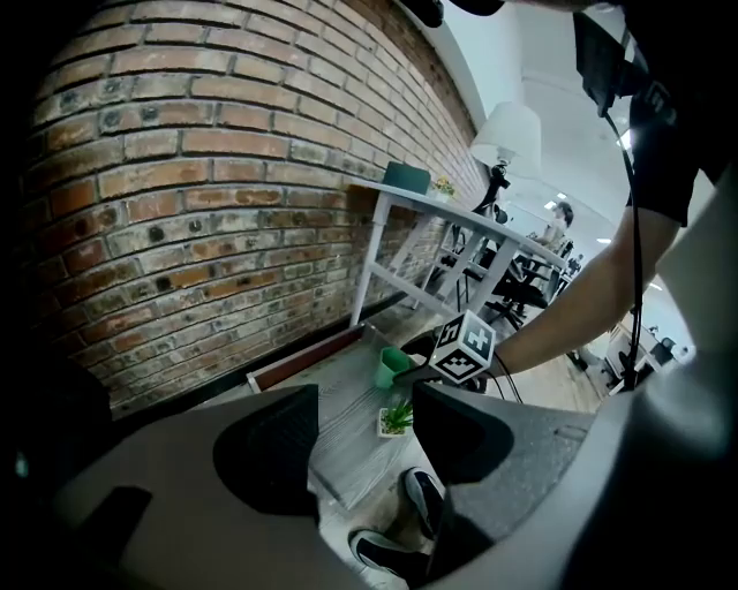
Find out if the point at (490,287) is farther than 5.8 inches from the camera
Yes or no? Yes
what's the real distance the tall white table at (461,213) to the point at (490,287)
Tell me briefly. Approximately 7.1 inches.
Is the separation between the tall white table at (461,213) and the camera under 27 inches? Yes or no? Yes
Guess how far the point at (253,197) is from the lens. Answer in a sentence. The depth is 13.4 inches.
